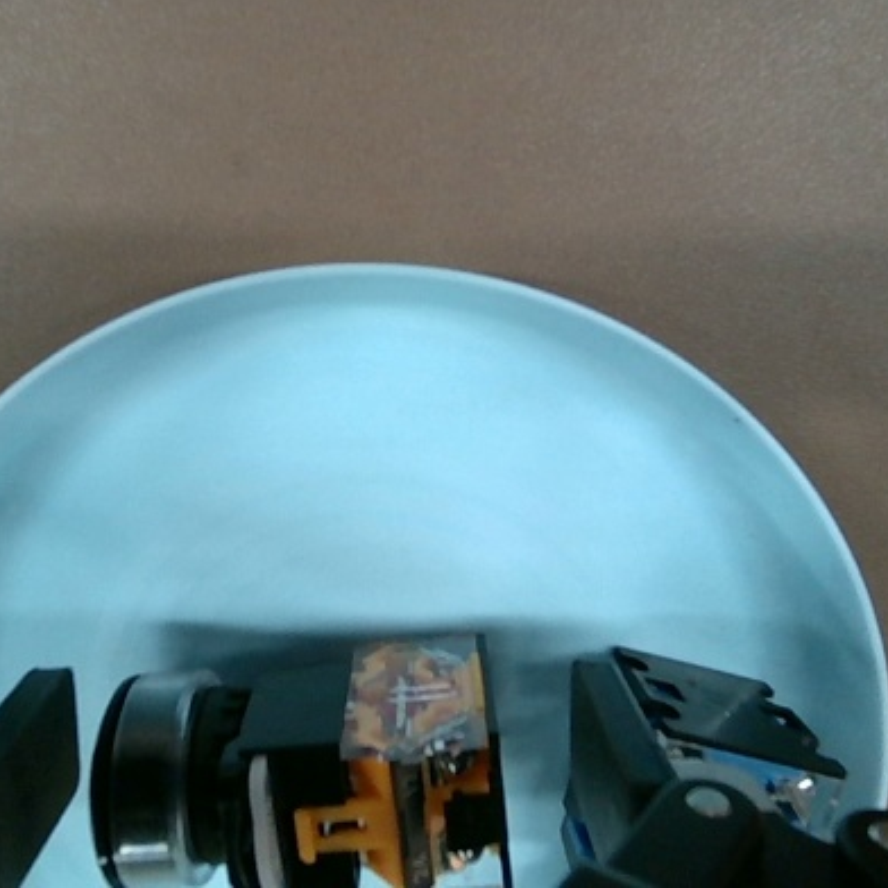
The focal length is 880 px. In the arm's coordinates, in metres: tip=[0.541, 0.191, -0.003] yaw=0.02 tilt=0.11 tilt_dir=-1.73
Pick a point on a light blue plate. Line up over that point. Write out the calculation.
Light blue plate: at (277, 467)
Spot straight below the gripper: (328, 686)
Gap right in the picture ≈ -0.008 m
Gap up in the picture ≈ 0.041 m
Picture right, in the arm's axes = (cos(yaw), sin(yaw)) = (cos(0.02), sin(0.02)) = (1.000, 0.020)
Picture up, in the arm's axes = (-sin(yaw), cos(yaw)) = (-0.020, 1.000)
Move = gap right × picture right + gap up × picture up = -0.008 × (1.000, 0.020) + 0.041 × (-0.020, 1.000) = (-0.009, 0.041) m
Target = tip + move = (0.541, 0.191) + (-0.009, 0.041) = (0.532, 0.232) m
Distance to move = √((-0.009)² + 0.041²) = 0.042 m
Lined up already (within 0.02 m)? 0.042 ≥ 0.02, so no
